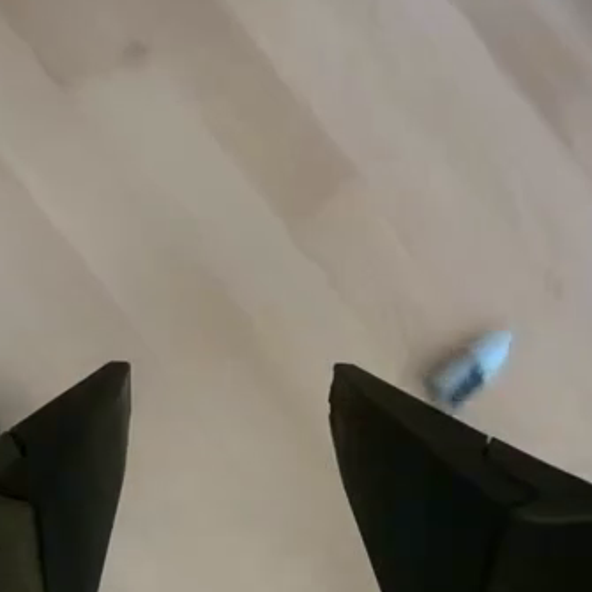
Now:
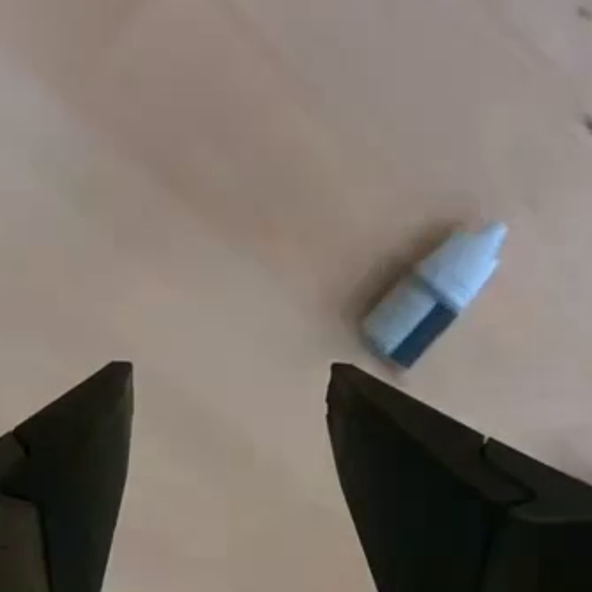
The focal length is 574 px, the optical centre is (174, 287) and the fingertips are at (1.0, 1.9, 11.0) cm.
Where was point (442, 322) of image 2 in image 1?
[473, 384]
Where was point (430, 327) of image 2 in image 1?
[468, 388]
